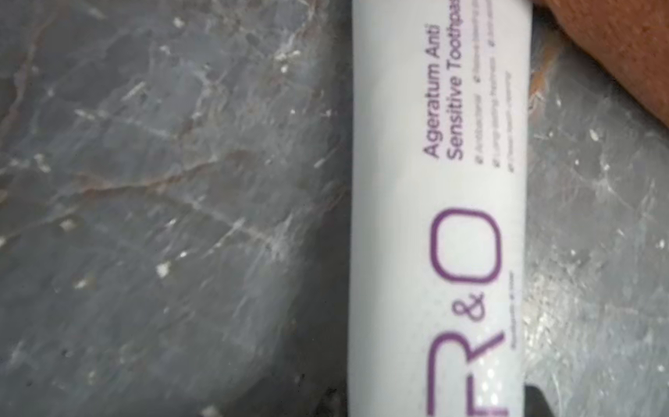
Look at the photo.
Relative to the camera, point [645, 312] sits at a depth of 120 millimeters.
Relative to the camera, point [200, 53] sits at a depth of 110 millimeters.
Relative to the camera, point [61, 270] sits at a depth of 102 millimeters.
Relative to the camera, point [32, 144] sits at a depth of 103 millimeters.
